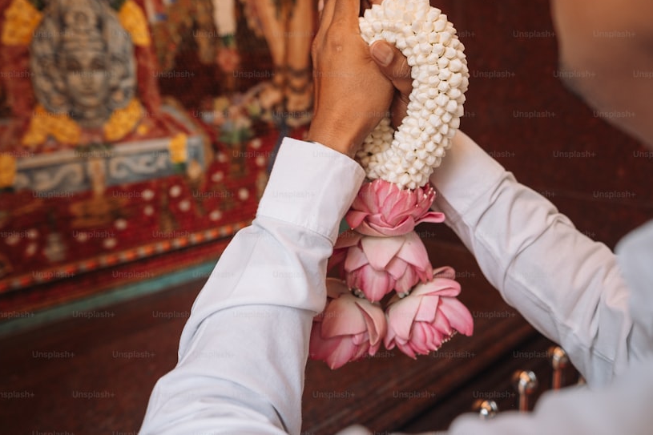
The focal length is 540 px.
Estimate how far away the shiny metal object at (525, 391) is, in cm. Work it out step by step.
Edge pixels: (518, 370), (527, 412)
True size ≈ 7.8 cm
Size in pixels = √((527 − 518)² + (412 − 370)²) = 43 px
Distance = focal length × true size / size in pixels = 540 × 7.8 / 43 = 98.0 cm
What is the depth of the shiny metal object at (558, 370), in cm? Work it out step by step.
Edge pixels: (555, 346), (560, 388)
True size ≈ 8.4 cm
Size in pixels = √((560 − 555)² + (388 − 346)²) = 42 px
Distance = focal length × true size / size in pixels = 540 × 8.4 / 42 = 108.0 cm
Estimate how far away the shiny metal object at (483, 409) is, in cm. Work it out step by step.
Edge pixels: (472, 408), (498, 408)
True size ≈ 4.3 cm
Size in pixels = 498 − 472 = 26 px
Distance = focal length × true size / size in pixels = 540 × 4.3 / 26 = 89.3 cm
